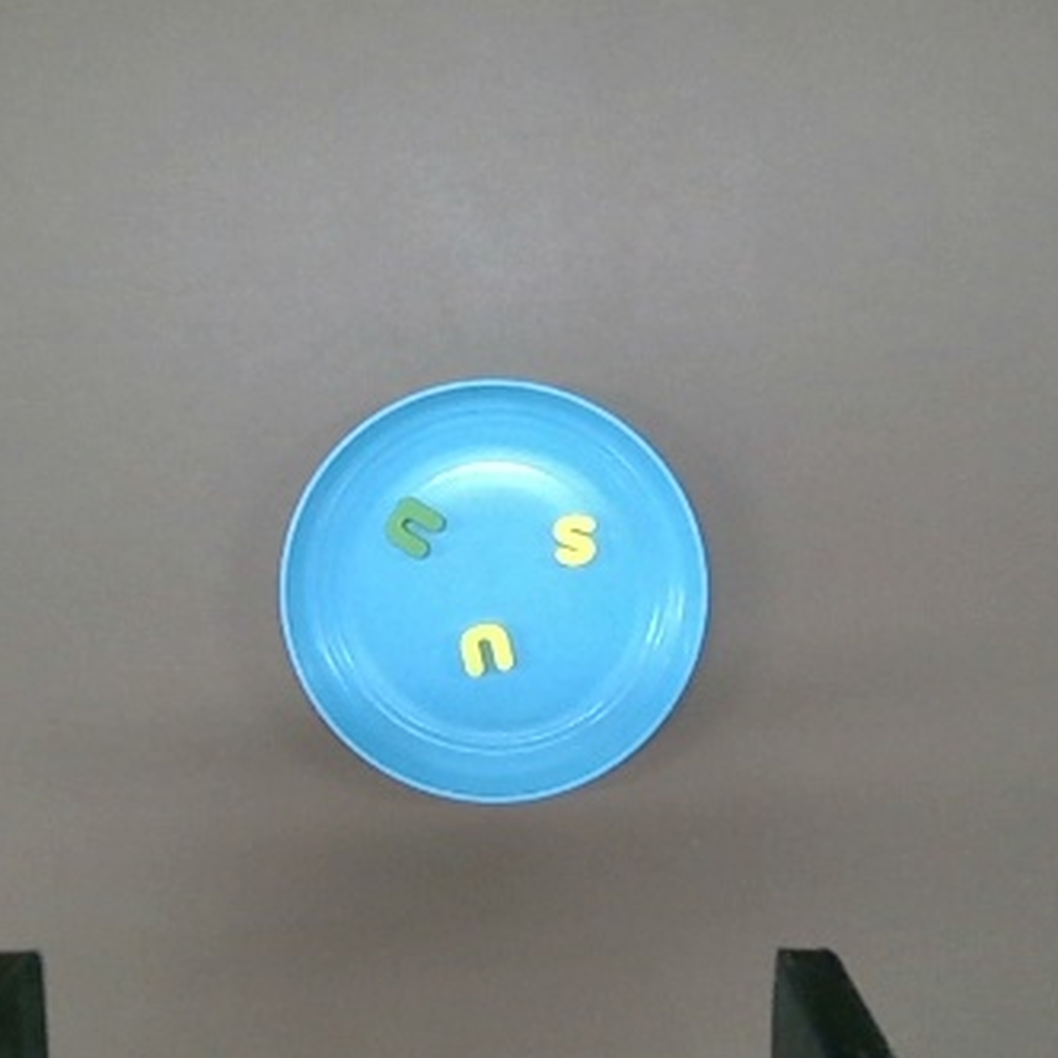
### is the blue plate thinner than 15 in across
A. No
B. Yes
B. Yes

